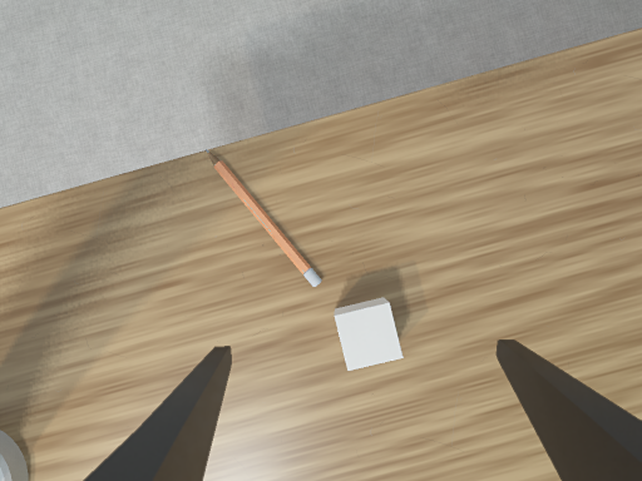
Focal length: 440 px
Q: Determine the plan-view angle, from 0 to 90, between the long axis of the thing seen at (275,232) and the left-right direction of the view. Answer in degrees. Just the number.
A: 50
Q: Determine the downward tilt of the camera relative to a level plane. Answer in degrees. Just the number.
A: 87
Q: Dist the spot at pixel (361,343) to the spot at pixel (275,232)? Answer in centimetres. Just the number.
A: 10.9
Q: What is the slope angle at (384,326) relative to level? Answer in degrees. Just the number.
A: 0
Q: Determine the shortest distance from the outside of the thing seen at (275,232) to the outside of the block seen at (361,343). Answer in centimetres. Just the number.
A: 2.3
